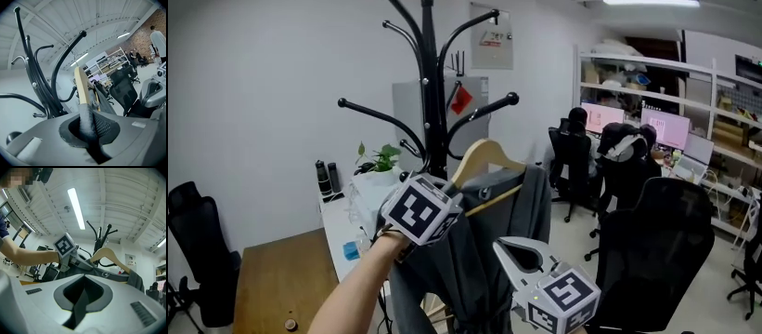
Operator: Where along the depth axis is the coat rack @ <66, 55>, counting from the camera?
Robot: 0.11 m or so.
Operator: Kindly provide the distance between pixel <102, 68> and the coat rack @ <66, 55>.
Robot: ~2.91 m
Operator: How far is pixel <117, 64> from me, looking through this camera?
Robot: The depth is 2.38 m.
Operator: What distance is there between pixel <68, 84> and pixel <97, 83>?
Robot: I'd say 1.72 m.
